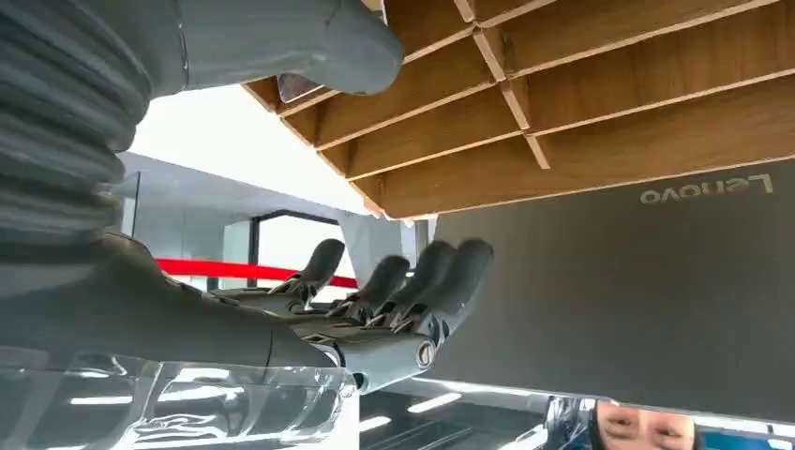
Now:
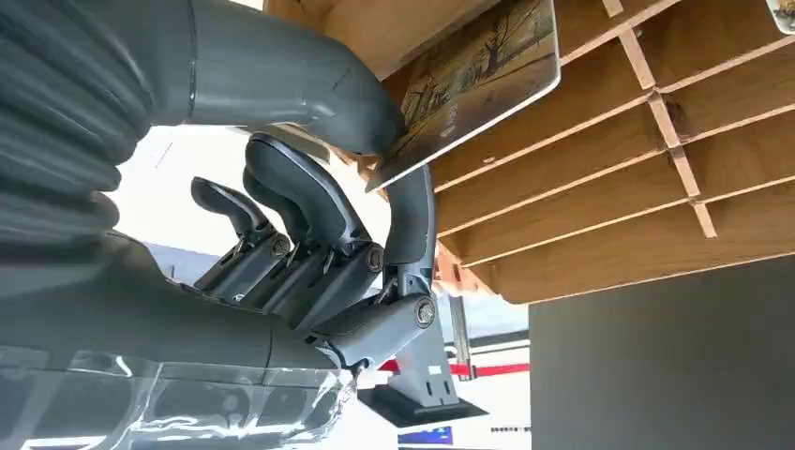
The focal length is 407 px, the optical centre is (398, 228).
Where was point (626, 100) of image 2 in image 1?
[454, 31]
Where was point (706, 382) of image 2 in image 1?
[553, 296]
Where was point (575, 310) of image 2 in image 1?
[471, 232]
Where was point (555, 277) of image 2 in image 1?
[428, 196]
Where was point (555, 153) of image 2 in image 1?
[417, 77]
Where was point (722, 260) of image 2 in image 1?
[552, 189]
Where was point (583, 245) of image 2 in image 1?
[454, 168]
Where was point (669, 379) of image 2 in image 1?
[528, 293]
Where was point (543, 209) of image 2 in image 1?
[415, 131]
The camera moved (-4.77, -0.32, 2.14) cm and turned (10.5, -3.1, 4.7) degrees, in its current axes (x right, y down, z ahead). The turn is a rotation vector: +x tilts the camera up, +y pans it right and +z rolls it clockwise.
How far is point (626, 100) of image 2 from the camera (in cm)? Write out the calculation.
Match in image 1: (454, 31)
Lens distortion: small
Corrected for the turn = (454, 31) rotated by (-10.5, 3.1, -4.7) degrees = (460, 111)
Disparity in x = 460 - 626 = -166 px
Pixels from centre = 460 - 398 = 62 px
Depth = (focal length * move right - pixels from centre * move ahead) / disparity = (407 * (-4.77) - 62 * 2.14) / (-166) = (-1941.39 - 132.68) / (-166) = -2074.07 / (-166) = 12.5 cm
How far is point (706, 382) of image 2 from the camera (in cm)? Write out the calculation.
Match in image 1: (553, 296)
Lens distortion: small
Corrected for the turn = (553, 296) rotated by (-10.5, 3.1, -4.7) degrees = (596, 363)
Disparity in x = 596 - 706 = -110 px
Pixels from centre = 596 - 398 = 198 px
Depth = (focal length * move right - pixels from centre * move ahead) / disparity = (407 * (-4.77) - 198 * 2.14) / (-110) = (-1941.39 - 423.72) / (-110) = -2365.11 / (-110) = 21.5 cm
